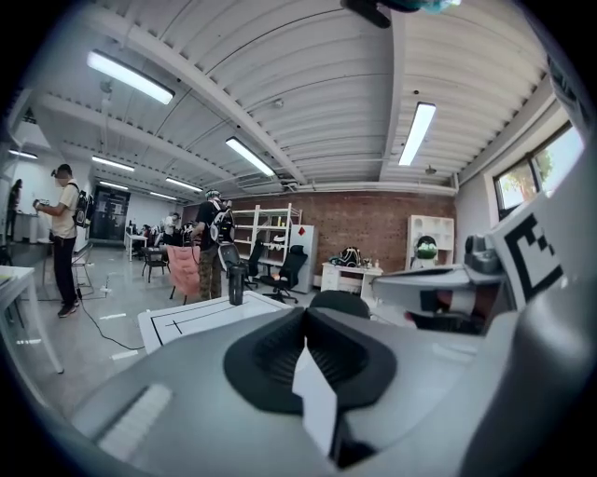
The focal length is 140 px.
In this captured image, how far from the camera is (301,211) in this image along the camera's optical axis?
368.1cm

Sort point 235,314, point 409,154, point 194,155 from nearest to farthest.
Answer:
point 235,314 → point 409,154 → point 194,155

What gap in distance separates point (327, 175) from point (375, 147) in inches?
57.03

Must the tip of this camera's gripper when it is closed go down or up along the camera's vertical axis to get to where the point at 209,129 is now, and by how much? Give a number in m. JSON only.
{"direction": "up", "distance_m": 1.918}

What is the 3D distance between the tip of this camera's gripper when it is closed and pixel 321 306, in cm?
94.0

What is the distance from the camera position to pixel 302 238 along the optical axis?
117.58 inches

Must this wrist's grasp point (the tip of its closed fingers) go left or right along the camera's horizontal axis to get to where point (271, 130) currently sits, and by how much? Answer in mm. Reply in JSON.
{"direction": "left", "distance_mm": 514}

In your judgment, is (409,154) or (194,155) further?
(194,155)

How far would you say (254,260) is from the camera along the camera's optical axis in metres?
2.897

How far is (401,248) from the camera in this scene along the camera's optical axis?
2.744 metres

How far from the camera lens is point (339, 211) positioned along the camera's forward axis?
3.349m

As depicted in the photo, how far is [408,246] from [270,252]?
11.047 feet

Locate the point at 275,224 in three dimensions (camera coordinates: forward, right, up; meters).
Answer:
(3.965, -0.786, 0.412)

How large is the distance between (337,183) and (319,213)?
2.905 feet

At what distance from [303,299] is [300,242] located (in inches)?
46.21

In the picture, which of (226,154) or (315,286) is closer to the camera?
(226,154)

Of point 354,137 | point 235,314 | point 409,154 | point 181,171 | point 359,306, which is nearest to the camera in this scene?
point 235,314

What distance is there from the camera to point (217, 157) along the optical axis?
8.846ft

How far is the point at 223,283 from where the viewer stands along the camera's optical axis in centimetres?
285.1

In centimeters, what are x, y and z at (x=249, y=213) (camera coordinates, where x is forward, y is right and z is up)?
(382.1, -152.3, 70.2)

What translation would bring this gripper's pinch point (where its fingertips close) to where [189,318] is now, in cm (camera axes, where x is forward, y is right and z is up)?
(29.3, -43.5, -24.8)

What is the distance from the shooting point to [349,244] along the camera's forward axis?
3195 mm

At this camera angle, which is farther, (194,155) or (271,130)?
(194,155)

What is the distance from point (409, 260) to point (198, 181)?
628.9 centimetres

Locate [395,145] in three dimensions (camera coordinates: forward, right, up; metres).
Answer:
(1.854, 1.537, 1.556)

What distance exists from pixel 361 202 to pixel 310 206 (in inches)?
51.04

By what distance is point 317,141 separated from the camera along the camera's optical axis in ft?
6.939
